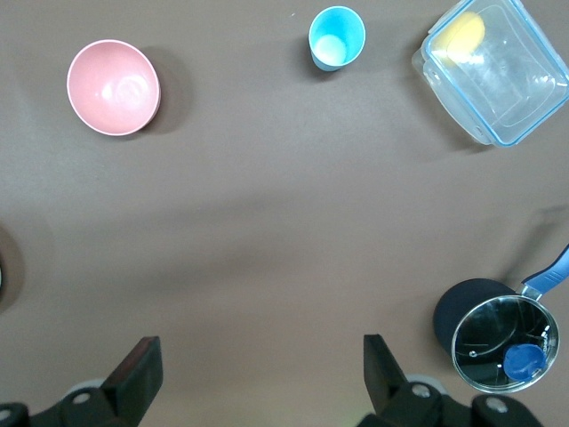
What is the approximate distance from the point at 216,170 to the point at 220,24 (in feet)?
0.76

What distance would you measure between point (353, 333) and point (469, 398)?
26.9cm

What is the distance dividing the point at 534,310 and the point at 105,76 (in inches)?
31.08

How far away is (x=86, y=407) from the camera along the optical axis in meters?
0.10

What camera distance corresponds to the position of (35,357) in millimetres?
649

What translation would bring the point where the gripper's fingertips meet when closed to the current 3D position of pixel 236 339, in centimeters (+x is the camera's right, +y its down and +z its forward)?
(-8.3, 17.2, 47.4)

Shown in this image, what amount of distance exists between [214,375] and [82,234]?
356 millimetres

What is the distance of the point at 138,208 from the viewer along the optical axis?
1.953 ft

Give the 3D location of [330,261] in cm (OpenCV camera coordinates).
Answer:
(7.7, 8.3, 60.9)

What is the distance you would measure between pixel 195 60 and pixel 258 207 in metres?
0.26

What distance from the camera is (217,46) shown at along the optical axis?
1.794ft

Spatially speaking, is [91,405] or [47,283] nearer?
[91,405]

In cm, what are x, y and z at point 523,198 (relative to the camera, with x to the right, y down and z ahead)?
(40.8, -2.8, 58.8)

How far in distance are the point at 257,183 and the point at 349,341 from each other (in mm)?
337

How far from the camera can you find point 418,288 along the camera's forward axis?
24.34 inches

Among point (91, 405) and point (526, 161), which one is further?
point (526, 161)

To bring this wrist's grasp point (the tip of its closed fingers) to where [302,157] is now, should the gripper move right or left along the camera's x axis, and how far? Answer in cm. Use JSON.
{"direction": "right", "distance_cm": 3.8}

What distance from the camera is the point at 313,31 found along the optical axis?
1.644 feet

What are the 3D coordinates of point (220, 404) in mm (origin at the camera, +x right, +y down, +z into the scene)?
(-130, 368, 664)

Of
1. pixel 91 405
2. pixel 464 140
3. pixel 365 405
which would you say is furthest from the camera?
pixel 365 405

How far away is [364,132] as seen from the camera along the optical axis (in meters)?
0.57

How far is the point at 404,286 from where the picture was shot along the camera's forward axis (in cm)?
61.8

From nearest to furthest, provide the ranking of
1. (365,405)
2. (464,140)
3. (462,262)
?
(464,140) < (462,262) < (365,405)

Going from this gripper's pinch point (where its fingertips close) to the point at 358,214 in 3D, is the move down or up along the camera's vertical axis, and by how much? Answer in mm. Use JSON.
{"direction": "up", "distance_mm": 60}

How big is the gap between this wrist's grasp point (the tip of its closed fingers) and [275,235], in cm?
43.8

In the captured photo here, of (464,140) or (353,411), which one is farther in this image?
(353,411)

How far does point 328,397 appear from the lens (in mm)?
660
